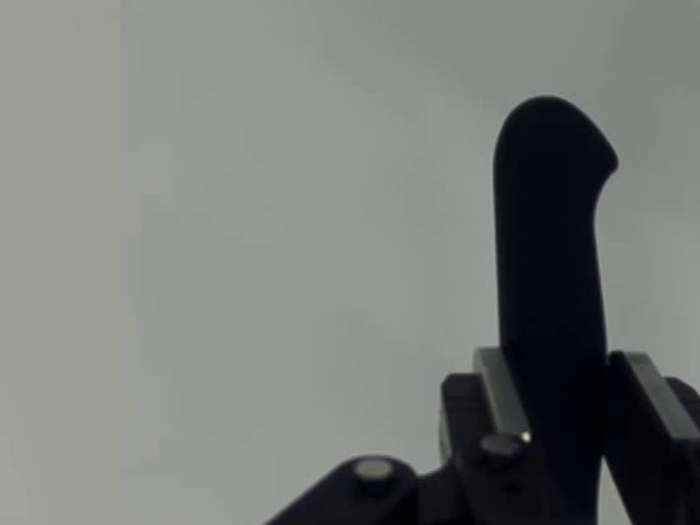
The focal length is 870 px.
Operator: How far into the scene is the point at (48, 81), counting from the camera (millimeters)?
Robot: 243 millimeters
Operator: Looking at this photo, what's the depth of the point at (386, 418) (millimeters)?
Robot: 234 millimeters
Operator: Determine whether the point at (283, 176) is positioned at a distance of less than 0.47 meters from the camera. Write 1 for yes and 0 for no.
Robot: 1
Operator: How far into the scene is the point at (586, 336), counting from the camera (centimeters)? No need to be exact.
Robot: 17 centimeters
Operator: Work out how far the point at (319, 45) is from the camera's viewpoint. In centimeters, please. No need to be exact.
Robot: 24 centimeters
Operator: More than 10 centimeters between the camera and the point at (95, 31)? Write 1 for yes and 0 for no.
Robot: 1
